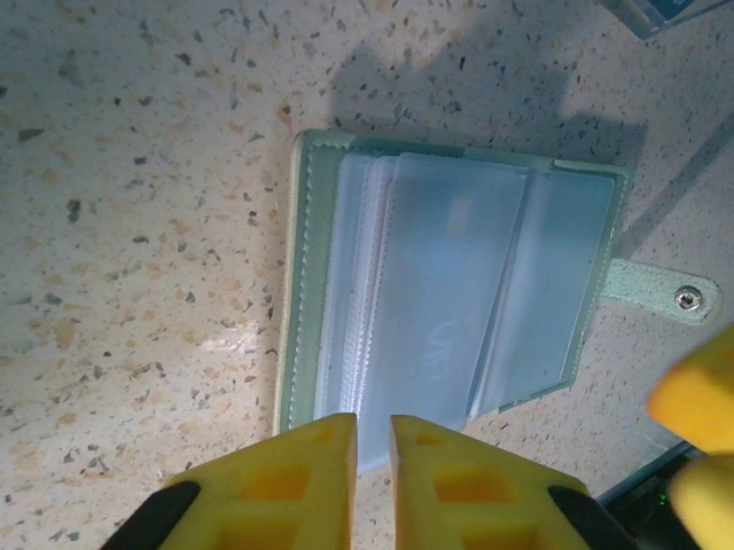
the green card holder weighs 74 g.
Query: Any idea how far the point at x=126, y=364 is from the closing strap @ x=660, y=293 (millimetres)? Answer in a sentence.
Result: Between the point at x=126, y=364 and the closing strap @ x=660, y=293, the distance is 213 mm.
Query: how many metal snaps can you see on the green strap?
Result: just one
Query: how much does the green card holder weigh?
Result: 74 g
Query: What's the camera depth reading for the closing strap @ x=660, y=293 (millimetres)? Answer in a sentence.
Result: The z-distance from the camera to the closing strap @ x=660, y=293 is 201 mm.
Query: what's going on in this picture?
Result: an open green card holder with clear plastic sleeves lies on a speckled surface, with yellow gripper fingers at the bottom of the view.
Query: Now determine: the point at x=535, y=371 or the point at x=30, y=214, which is farther from the camera? Answer in a sentence.
Result: Ranking the point at x=535, y=371 and the point at x=30, y=214 by depth, the farther comes out as the point at x=535, y=371.
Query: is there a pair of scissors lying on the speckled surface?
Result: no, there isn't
Query: What's the distance to the point at x=660, y=154 from the camera position (millimetres)? Answer in a sentence.
Result: From the viewpoint of this photo, the point at x=660, y=154 is 214 mm away.
